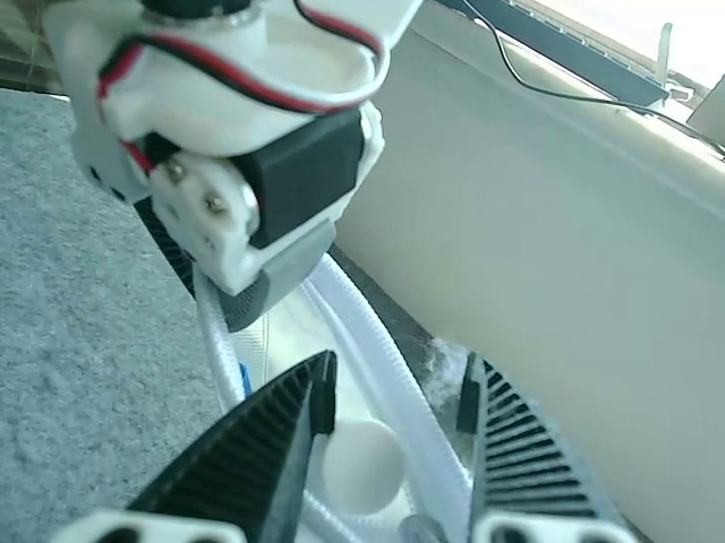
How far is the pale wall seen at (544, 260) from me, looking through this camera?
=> 0.442 meters
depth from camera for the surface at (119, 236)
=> 0.417 meters
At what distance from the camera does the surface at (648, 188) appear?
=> 0.383 meters
